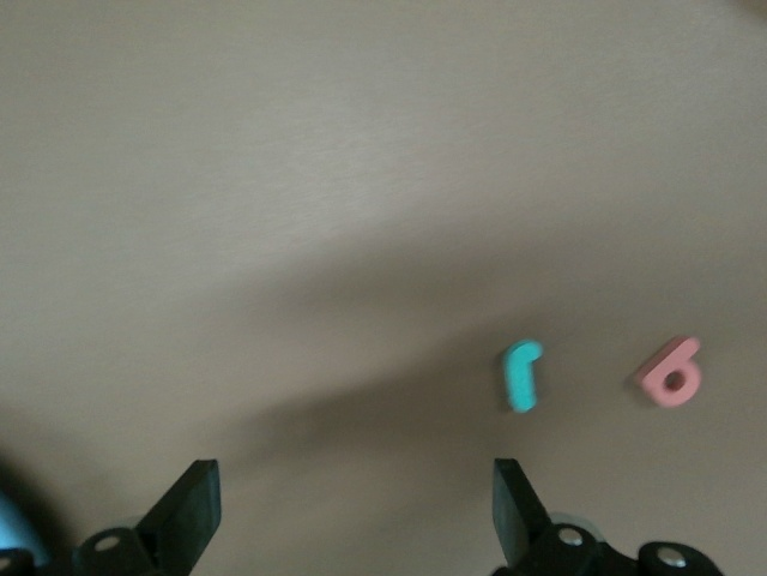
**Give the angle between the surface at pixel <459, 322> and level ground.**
approx. 0 degrees

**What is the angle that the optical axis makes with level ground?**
approx. 82 degrees

